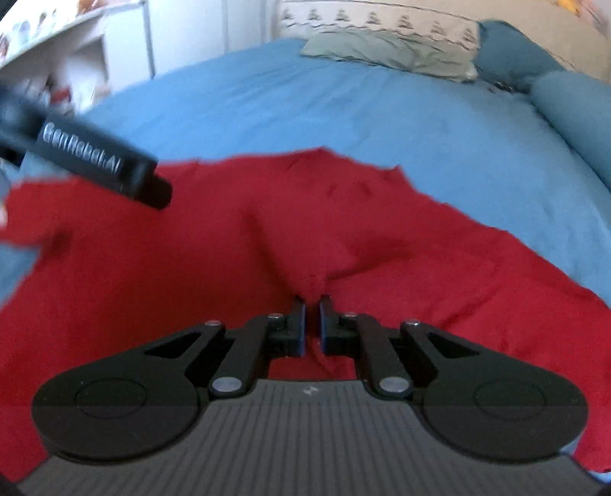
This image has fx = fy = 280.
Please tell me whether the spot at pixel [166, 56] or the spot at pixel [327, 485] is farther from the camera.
the spot at pixel [166, 56]
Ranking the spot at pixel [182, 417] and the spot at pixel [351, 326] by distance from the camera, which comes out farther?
the spot at pixel [351, 326]
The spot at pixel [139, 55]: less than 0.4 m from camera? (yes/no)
no
